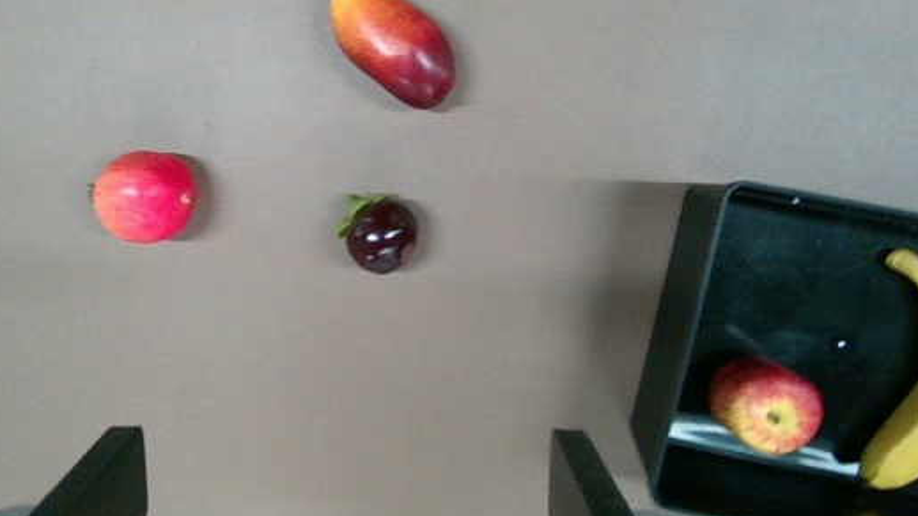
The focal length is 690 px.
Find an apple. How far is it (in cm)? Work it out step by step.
Pixel: (768, 405)
Edges: (743, 443), (785, 369)
Size in pixels = √((785 − 743)² + (443 − 369)²) = 85 px
Actual size ≈ 6.5 cm
Distance = focal length × actual size / size in pixels = 690 × 6.5 / 85 = 52.8 cm
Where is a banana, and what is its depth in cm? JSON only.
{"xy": [910, 444], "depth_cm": 53.5}
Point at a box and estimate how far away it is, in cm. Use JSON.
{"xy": [780, 277], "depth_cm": 56.3}
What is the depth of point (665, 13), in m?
0.545
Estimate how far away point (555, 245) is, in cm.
57.7
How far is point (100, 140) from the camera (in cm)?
60.4
